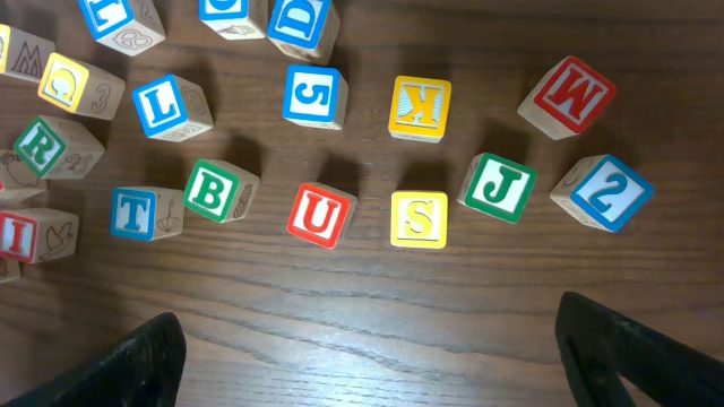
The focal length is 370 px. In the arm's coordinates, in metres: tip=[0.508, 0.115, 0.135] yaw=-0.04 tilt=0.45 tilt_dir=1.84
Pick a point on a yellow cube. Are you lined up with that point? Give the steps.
Yellow cube: pixel (419, 226)
Where the gripper would land: (391, 257)
Offset right in the picture ≈ 0.017 m
Offset up in the picture ≈ 0.022 m
Picture right, in the arm's axes = (cos(yaw), sin(yaw)) = (cos(-0.04), sin(-0.04)) = (0.999, -0.040)
Picture up, in the arm's axes = (-sin(yaw), cos(yaw)) = (0.040, 0.999)
Move = offset right × picture right + offset up × picture up = 0.017 × (0.999, -0.040) + 0.022 × (0.040, 0.999) = (0.018, 0.021) m
Goal = tip + move = (0.508, 0.115) + (0.018, 0.021) = (0.526, 0.136) m
Length of the move = √(0.018² + 0.021²) = 0.028 m
Lined up (within 0.02 m)? 0.028 ≥ 0.02, so no
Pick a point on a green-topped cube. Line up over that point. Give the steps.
Green-topped cube: pixel (496, 190)
Where the gripper would land: (391, 257)
Offset right in the picture ≈ 0.056 m
Offset up in the picture ≈ 0.041 m
Picture right, in the arm's axes = (cos(yaw), sin(yaw)) = (cos(-0.04), sin(-0.04)) = (0.999, -0.040)
Picture up, in the arm's axes = (-sin(yaw), cos(yaw)) = (0.040, 0.999)
Move = offset right × picture right + offset up × picture up = 0.056 × (0.999, -0.040) + 0.041 × (0.040, 0.999) = (0.058, 0.039) m
Goal = tip + move = (0.508, 0.115) + (0.058, 0.039) = (0.566, 0.154) m
Length of the move = √(0.058² + 0.039²) = 0.070 m
Lined up already (within 0.02 m)? 0.070 ≥ 0.02, so no
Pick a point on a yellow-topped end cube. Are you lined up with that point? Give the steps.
Yellow-topped end cube: pixel (63, 80)
Where the gripper would land: (391, 257)
Offset right in the picture ≈ -0.201 m
Offset up in the picture ≈ 0.108 m
Picture right, in the arm's axes = (cos(yaw), sin(yaw)) = (cos(-0.04), sin(-0.04)) = (0.999, -0.040)
Picture up, in the arm's axes = (-sin(yaw), cos(yaw)) = (0.040, 0.999)
Move = offset right × picture right + offset up × picture up = -0.201 × (0.999, -0.040) + 0.108 × (0.040, 0.999) = (-0.196, 0.116) m
Goal = tip + move = (0.508, 0.115) + (-0.196, 0.116) = (0.312, 0.231) m
Length of the move = √((-0.196)² + 0.116²) = 0.228 m
Lined up (within 0.02 m)? 0.228 ≥ 0.02, so no
